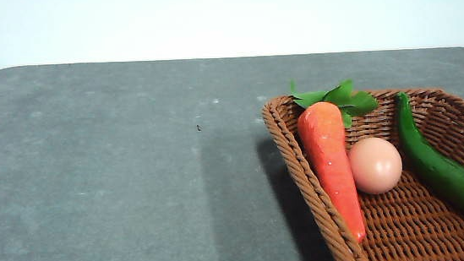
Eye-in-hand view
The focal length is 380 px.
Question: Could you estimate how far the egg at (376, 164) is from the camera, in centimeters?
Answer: About 31.6 centimeters

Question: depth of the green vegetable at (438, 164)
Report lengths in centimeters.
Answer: About 33.2 centimeters

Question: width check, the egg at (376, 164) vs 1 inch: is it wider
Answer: Yes

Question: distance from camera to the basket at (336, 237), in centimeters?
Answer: About 21.6 centimeters

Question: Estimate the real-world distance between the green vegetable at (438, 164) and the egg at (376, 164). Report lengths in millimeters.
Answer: About 62 millimeters

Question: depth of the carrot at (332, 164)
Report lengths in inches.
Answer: About 12.3 inches

